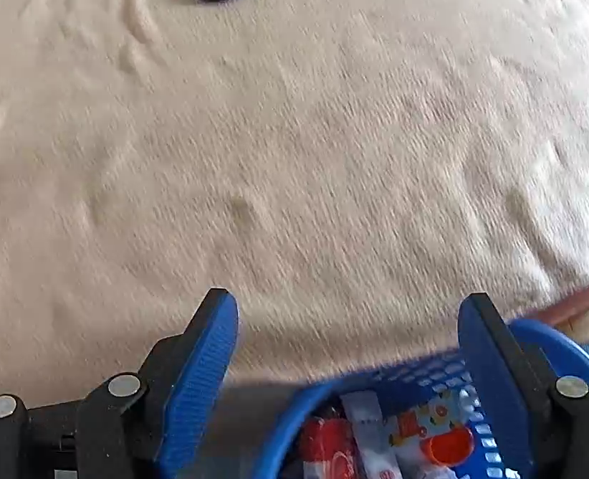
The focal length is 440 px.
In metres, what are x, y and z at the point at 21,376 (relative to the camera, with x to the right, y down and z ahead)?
(-0.114, 0.060, 0.152)

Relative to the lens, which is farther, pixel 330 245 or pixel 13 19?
pixel 13 19

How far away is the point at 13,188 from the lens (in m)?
0.18

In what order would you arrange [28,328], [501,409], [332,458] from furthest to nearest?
[332,458], [28,328], [501,409]

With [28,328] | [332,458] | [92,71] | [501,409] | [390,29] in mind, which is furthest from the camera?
[332,458]

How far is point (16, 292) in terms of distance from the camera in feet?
0.54

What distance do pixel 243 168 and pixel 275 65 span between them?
6.5 cm

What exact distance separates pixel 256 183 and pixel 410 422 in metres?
0.29

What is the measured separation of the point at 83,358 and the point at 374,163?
0.512 ft

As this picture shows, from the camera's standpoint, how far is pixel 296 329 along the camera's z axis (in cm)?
17.0

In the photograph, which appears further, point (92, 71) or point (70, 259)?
point (92, 71)

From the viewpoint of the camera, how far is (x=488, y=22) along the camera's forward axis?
263 mm

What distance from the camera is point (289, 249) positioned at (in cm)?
18.5

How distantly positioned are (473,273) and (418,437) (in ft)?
0.79

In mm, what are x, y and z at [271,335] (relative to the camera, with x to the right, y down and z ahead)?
(-9, 37, 168)

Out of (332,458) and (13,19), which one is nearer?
(13,19)

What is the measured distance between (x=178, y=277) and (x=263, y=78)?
110 millimetres

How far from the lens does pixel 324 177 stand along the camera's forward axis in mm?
200

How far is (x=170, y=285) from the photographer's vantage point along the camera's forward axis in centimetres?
17.3

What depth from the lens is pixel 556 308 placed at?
20.6 cm

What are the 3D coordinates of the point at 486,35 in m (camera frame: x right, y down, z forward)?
(0.129, -0.137, 0.256)

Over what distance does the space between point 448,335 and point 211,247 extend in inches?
4.28

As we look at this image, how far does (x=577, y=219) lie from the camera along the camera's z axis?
206 millimetres
